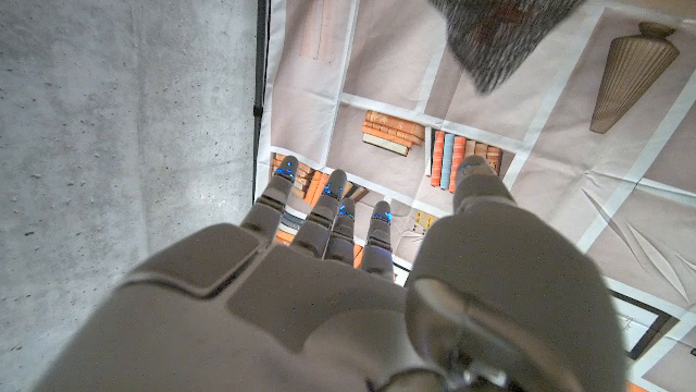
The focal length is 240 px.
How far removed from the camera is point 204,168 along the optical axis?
685mm

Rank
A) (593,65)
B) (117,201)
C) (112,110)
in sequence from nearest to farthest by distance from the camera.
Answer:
1. (593,65)
2. (112,110)
3. (117,201)

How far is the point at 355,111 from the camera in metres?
0.519

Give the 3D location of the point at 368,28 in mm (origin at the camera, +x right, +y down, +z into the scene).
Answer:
(30, -311, 463)

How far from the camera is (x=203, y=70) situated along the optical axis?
1.887 feet

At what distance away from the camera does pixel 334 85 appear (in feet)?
1.712

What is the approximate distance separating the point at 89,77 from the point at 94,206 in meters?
0.224

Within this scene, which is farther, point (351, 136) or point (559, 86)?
point (351, 136)

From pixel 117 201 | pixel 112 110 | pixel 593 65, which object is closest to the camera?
pixel 593 65

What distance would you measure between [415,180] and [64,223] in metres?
0.673

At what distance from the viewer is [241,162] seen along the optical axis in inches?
31.83

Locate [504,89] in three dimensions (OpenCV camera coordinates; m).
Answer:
(0.255, -0.179, 0.407)

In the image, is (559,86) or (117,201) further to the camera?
(117,201)

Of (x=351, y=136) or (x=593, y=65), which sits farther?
(x=351, y=136)

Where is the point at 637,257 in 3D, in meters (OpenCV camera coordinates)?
(0.467, 0.080, 0.396)

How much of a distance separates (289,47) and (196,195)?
457mm

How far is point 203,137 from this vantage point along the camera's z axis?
0.643 meters

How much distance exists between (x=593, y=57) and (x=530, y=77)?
0.077 m

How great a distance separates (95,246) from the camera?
509 mm

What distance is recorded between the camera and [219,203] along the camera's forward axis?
78.6cm

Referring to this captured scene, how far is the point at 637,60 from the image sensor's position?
340 mm

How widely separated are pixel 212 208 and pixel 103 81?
40.7 centimetres

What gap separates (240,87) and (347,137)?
381 mm
